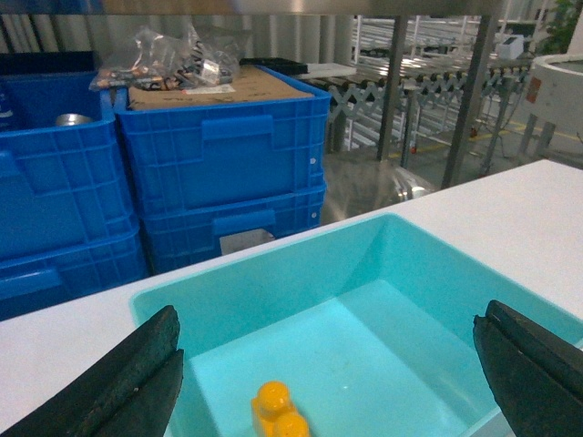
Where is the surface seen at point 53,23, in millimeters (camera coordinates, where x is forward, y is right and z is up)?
(1556, -1041, 871)

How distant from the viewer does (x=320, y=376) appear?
366 mm

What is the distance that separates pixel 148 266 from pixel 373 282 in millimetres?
369

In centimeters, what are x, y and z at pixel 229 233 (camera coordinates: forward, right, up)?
(61.1, -11.6, -0.9)

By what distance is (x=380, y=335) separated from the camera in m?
0.411

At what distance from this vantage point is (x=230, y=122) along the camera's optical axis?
515mm

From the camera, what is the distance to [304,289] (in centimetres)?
43.0

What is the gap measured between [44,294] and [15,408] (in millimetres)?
181

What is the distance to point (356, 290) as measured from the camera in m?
0.473

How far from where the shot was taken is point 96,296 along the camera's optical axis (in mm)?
473

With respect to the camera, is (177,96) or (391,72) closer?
(177,96)

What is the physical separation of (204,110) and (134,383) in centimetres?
48.1

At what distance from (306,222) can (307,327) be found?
0.277m

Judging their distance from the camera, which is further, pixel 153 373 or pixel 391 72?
pixel 391 72

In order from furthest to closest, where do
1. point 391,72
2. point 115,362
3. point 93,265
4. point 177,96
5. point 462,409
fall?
point 391,72 > point 177,96 > point 93,265 > point 462,409 > point 115,362

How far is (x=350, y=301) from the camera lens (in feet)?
1.497

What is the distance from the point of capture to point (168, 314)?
9.6cm

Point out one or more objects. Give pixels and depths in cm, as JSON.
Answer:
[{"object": "blue box", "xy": [401, 272], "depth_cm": 46.0}, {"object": "yellow block", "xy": [278, 415], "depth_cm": 27.7}]
